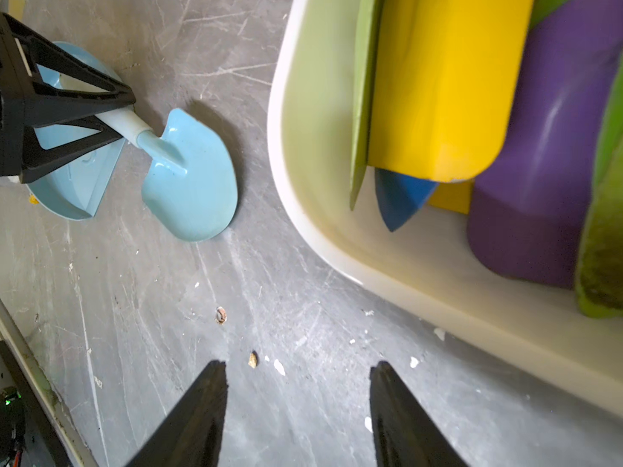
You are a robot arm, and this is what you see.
To line the gripper up with the blue shovel at (x=189, y=185), it needs to move 77 mm left.
The estimated depth of the blue shovel at (x=189, y=185) from the camera is 210 mm.
